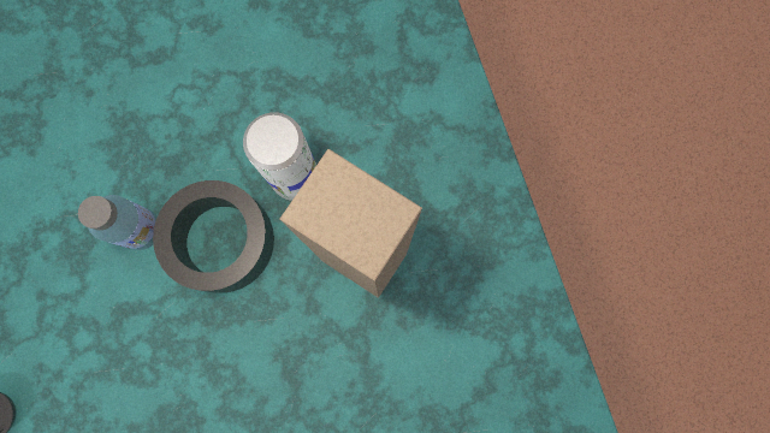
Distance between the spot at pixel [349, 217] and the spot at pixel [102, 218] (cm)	28.3
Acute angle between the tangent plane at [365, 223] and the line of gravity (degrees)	90
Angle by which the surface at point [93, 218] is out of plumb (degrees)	90
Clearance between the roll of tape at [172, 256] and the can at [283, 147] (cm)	2.2
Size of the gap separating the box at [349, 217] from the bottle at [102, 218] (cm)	17.7
